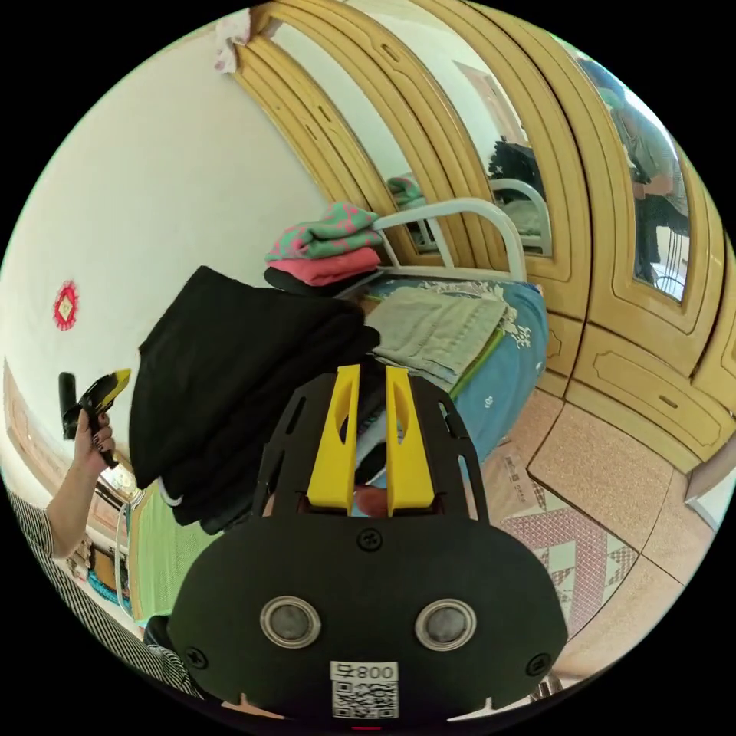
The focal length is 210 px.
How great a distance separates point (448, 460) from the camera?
0.231ft

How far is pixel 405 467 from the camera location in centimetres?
6.9

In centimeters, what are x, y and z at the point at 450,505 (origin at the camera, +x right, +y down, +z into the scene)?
(2.5, 4.1, 5.7)

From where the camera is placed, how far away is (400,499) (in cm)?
6.0

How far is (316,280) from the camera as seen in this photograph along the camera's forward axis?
709 mm

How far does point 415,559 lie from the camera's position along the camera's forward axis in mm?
40

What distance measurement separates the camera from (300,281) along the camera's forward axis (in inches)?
28.77

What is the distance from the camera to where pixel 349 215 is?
67.2 cm

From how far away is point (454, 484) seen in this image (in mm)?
63

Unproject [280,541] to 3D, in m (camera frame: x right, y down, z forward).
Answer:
(-0.023, 0.042, 0.042)

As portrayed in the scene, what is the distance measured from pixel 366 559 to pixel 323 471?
0.03 meters

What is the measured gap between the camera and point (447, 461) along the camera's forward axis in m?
0.07

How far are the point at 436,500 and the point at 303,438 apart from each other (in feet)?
0.17

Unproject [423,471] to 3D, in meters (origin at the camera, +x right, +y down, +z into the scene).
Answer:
(0.018, 0.033, 0.067)

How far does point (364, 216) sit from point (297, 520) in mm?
890
